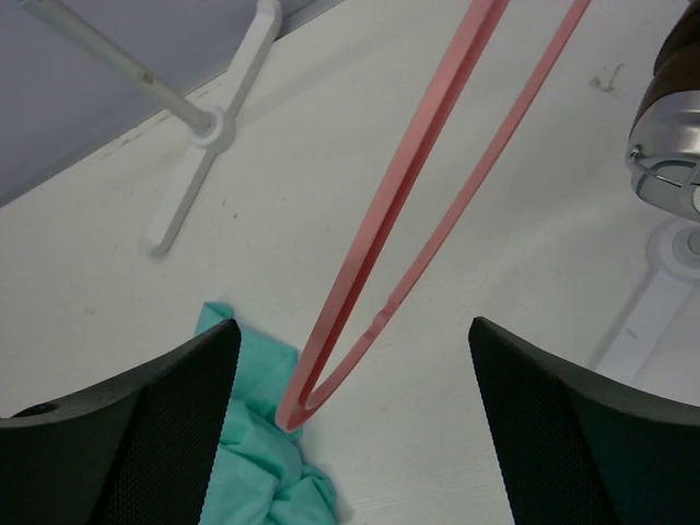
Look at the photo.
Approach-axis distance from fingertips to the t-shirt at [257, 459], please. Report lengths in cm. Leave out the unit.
4.5
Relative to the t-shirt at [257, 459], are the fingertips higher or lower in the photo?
higher
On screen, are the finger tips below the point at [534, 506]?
no
